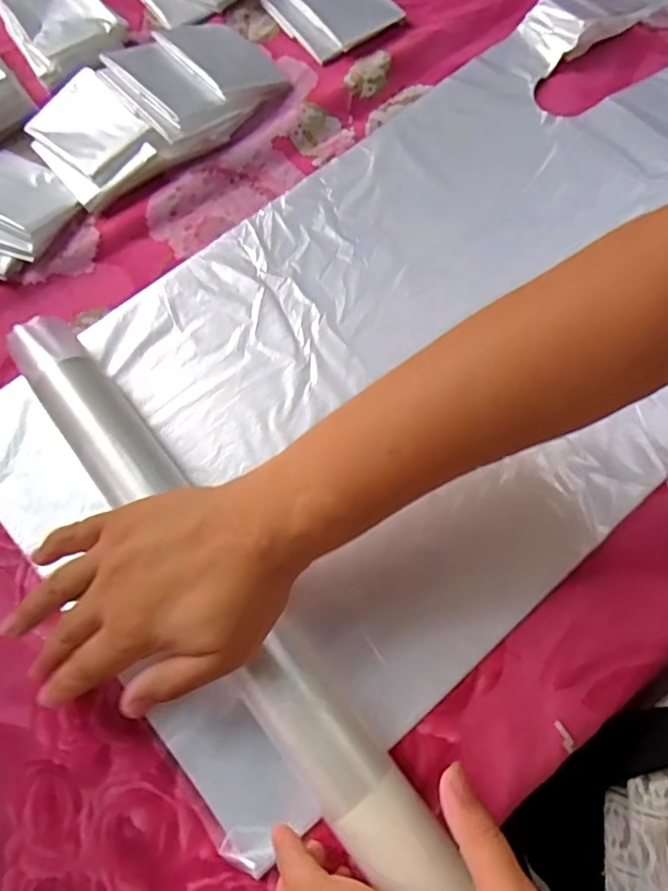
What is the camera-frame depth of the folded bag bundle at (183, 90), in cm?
41.2
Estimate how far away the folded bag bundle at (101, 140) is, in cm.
39.7
